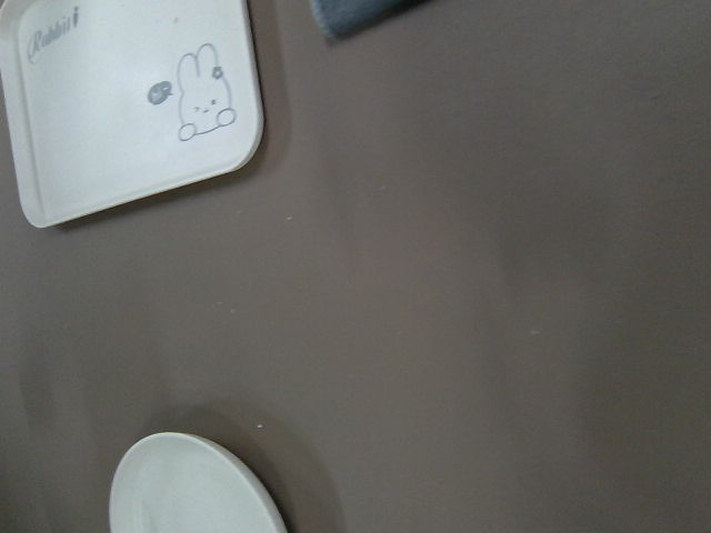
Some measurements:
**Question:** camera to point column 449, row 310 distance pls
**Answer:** 11.7 inches

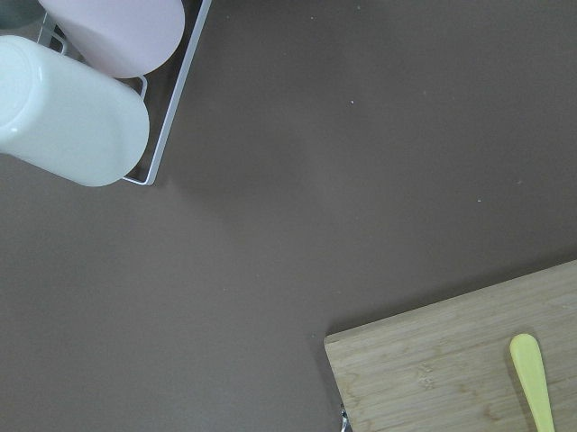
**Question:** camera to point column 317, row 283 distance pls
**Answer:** 14.4 inches

